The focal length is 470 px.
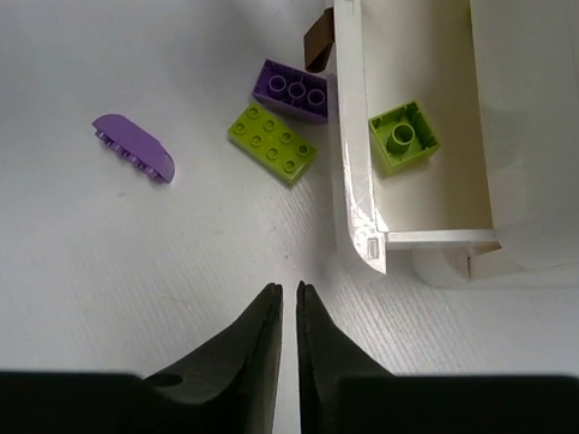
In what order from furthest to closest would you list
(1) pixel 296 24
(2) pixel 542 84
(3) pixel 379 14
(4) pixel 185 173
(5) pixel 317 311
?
(1) pixel 296 24
(4) pixel 185 173
(3) pixel 379 14
(2) pixel 542 84
(5) pixel 317 311

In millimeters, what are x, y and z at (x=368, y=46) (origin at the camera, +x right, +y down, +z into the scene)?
(51, -109, 303)

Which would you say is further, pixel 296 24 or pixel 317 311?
pixel 296 24

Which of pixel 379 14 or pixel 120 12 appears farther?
pixel 120 12

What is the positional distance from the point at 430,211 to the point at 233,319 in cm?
17.0

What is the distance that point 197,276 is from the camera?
0.362m

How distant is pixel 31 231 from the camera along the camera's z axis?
1.217ft

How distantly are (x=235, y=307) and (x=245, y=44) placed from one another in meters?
0.217

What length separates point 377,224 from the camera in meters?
0.217

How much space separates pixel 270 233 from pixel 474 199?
158 millimetres

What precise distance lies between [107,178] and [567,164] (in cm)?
32.8

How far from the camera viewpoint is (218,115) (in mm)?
389

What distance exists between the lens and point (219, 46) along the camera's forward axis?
1.319 ft

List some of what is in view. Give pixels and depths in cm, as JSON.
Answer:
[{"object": "purple brick", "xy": [295, 89], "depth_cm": 37.5}, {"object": "lime plate", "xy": [272, 144], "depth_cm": 36.4}]

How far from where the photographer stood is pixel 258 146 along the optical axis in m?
0.362

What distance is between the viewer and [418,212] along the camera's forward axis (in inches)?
10.90

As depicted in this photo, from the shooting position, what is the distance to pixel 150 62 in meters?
0.400

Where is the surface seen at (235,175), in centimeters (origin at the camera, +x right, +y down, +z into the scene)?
(-4.3, -3.2, 37.9)
